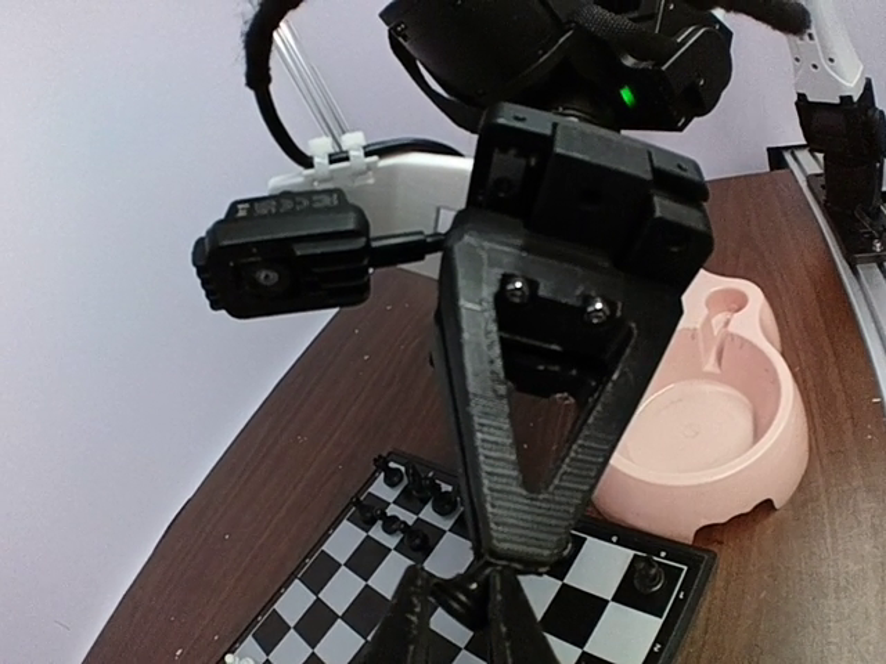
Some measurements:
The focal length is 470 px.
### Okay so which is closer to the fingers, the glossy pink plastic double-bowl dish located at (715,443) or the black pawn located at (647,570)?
black pawn

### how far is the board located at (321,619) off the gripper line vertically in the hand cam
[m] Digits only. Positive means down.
+0.210

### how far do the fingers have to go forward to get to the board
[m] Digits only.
0.116

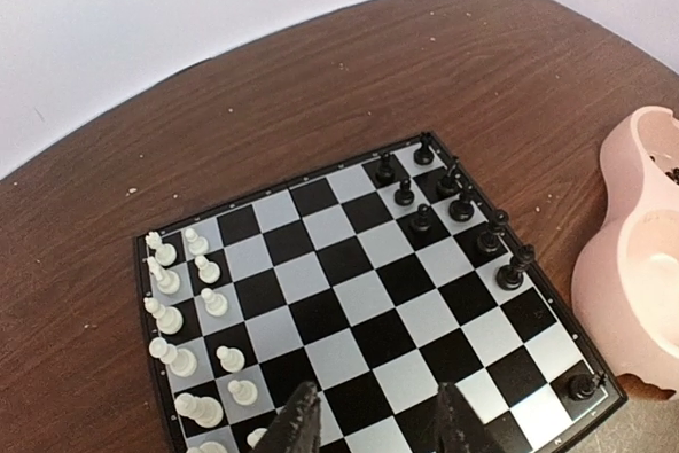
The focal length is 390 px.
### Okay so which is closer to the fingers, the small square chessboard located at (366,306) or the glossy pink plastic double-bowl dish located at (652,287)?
small square chessboard

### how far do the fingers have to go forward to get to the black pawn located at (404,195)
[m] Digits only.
0.210

